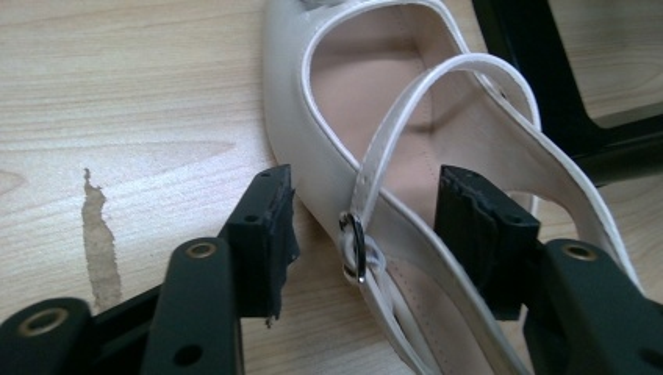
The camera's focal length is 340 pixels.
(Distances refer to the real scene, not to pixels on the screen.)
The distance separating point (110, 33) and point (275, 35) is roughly 6 cm.
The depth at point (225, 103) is 14 cm.
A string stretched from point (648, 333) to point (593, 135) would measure 16 cm.
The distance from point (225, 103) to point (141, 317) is 10 cm.
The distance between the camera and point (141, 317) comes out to 7 cm.
